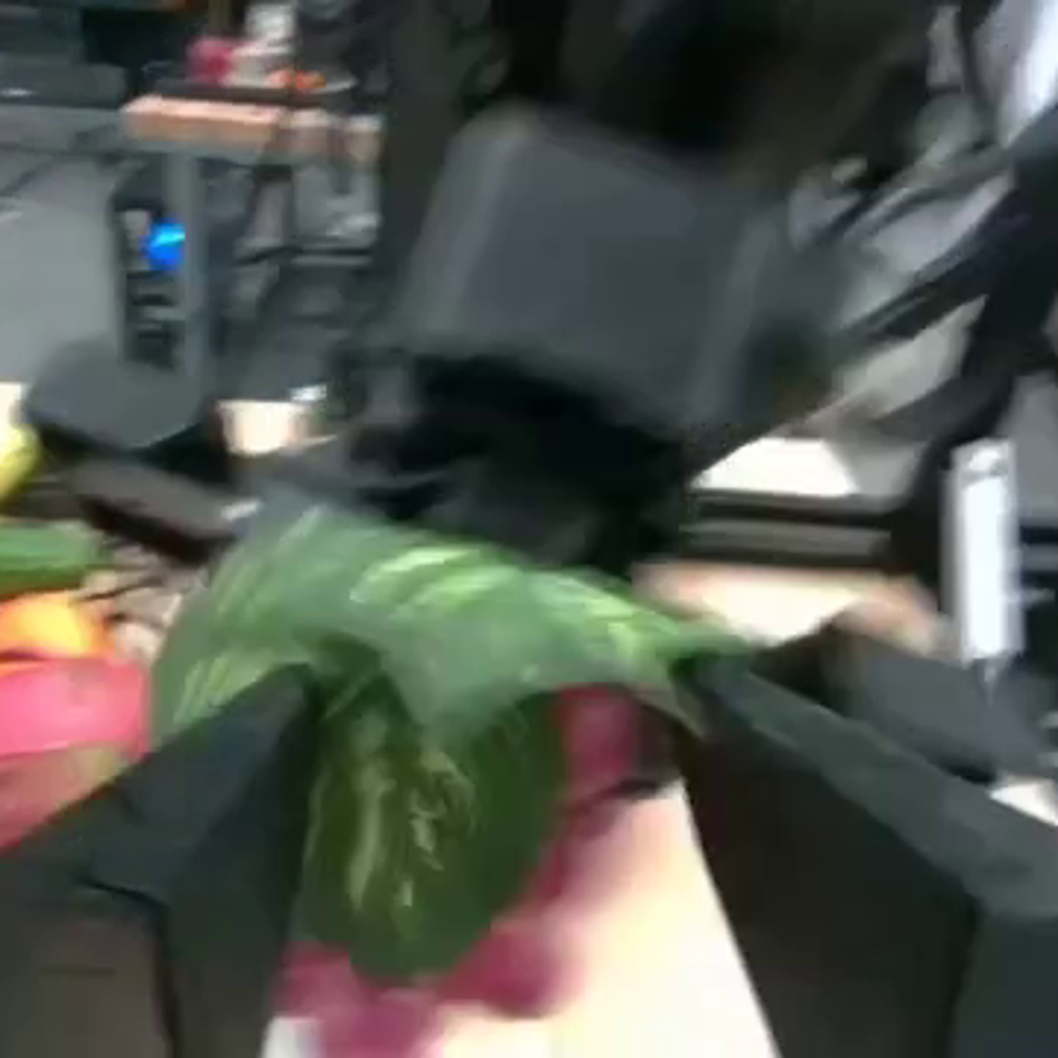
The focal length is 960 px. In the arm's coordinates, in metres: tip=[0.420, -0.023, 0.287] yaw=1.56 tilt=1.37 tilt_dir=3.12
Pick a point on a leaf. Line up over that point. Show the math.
Leaf: pixel (427, 662)
Where the gripper would land: (494, 704)
Error right in the image ≈ -0.008 m
Error up in the image ≈ 0.002 m
Image right, in the arm's axes = (cos(yaw), sin(yaw)) = (cos(1.56), sin(1.56)) = (0.011, 1.000)
Image up, in the arm's axes = (-sin(yaw), cos(yaw)) = (-1.000, 0.011)
Move = error right * image right + error up * image up = -0.008 * (0.011, 1.000) + 0.002 * (-1.000, 0.011) = (-0.002, -0.008) m
Goal = tip + move = (0.420, -0.023) + (-0.002, -0.008) = (0.418, -0.031) m
Distance to move = sqrt((-0.002)^2 + (-0.008)^2) = 0.008 m
Lined up before the move (within 0.02 m)? 0.008 < 0.02, so yes
